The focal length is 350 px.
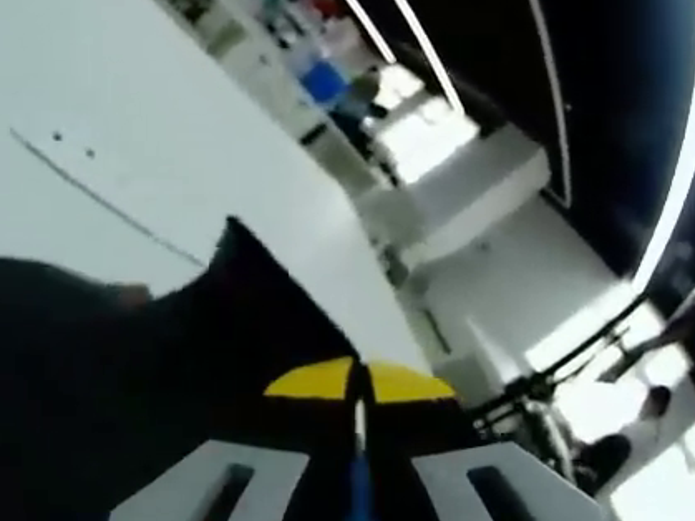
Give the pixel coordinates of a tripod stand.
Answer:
(541, 384)

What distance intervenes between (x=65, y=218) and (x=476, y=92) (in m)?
5.308

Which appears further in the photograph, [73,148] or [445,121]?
[445,121]

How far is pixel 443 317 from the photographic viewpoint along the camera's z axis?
178.64 inches

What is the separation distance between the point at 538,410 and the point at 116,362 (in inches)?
29.47

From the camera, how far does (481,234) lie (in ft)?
15.624

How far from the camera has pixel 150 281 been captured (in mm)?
225

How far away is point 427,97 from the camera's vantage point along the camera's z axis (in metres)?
5.300

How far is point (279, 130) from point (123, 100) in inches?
22.73

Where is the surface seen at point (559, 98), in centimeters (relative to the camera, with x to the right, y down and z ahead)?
(201.9, -146.0, 262.7)

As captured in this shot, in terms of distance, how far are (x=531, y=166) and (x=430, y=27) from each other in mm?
2445

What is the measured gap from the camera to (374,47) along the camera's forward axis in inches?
212.17

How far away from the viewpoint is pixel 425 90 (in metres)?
5.339

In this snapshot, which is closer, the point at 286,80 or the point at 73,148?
the point at 73,148

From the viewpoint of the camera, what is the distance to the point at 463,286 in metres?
4.597

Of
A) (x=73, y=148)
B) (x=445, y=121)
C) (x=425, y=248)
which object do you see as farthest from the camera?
(x=445, y=121)

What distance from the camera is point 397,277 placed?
3452 millimetres

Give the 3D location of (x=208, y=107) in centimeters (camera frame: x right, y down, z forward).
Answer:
(-23.1, -24.3, 50.4)
